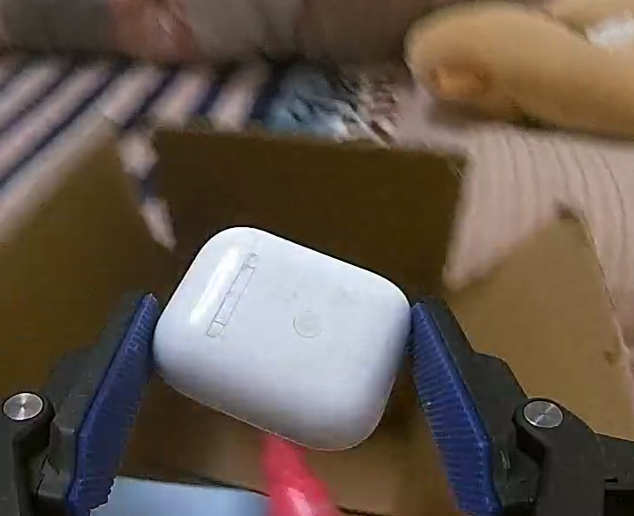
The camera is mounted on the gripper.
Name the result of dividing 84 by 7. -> 12
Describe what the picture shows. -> A gripper with blue ridged pads holds a white rounded case above an open cardboard box, with striped fabric and a tan plush-looking object in the background.
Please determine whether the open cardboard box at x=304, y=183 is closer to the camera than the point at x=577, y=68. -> yes
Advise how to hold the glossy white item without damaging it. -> Grip its sides gently but firmly.
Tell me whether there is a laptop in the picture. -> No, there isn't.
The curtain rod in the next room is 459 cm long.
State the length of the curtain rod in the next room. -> 459 cm
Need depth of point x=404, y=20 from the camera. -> 59.3 cm
